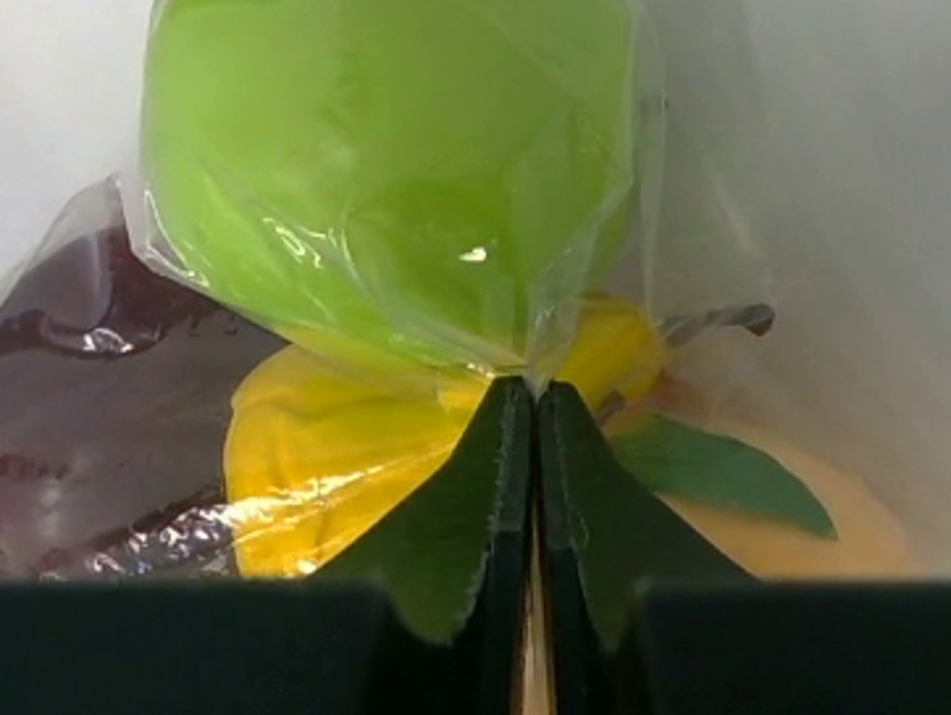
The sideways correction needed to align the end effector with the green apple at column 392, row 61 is 2 cm to the left.
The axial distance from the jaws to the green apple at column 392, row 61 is 3 cm.
